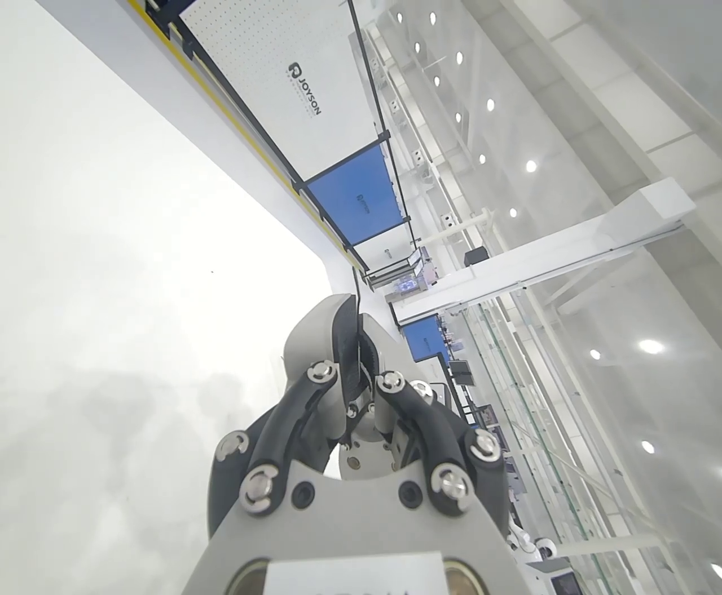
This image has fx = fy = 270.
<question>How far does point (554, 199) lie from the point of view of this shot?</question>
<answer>Approx. 3.65 m.</answer>
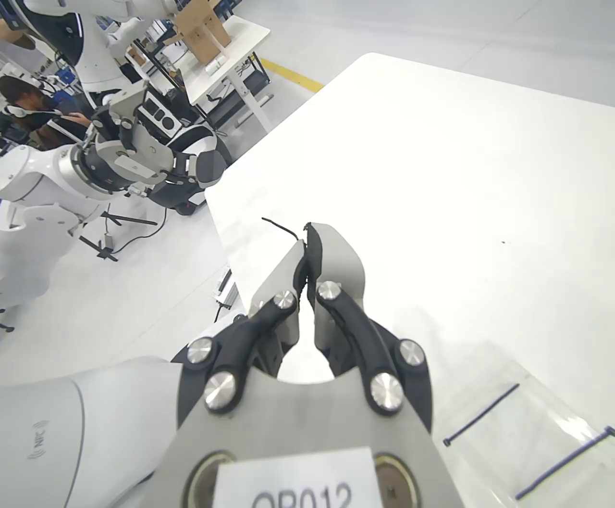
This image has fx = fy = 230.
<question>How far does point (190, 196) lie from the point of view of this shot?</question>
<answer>Approx. 1.66 m.</answer>
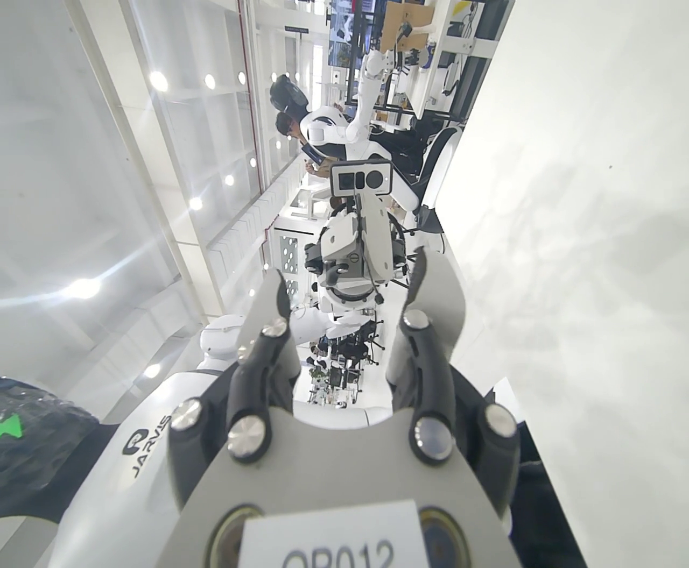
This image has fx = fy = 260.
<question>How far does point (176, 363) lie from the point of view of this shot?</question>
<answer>Approx. 4.37 m.</answer>
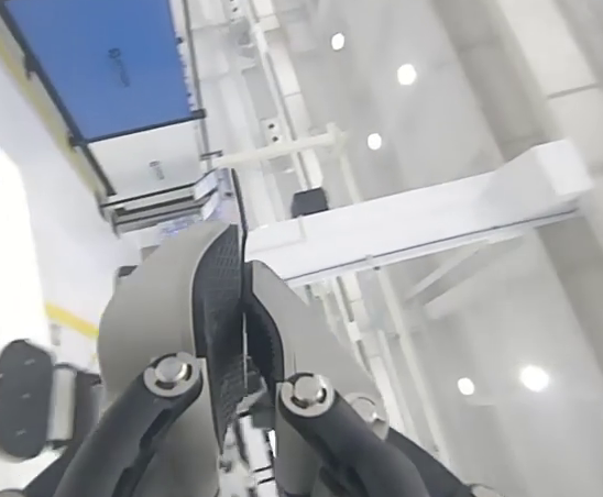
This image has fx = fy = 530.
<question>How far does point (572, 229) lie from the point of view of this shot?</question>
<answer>Approx. 3.68 m.</answer>
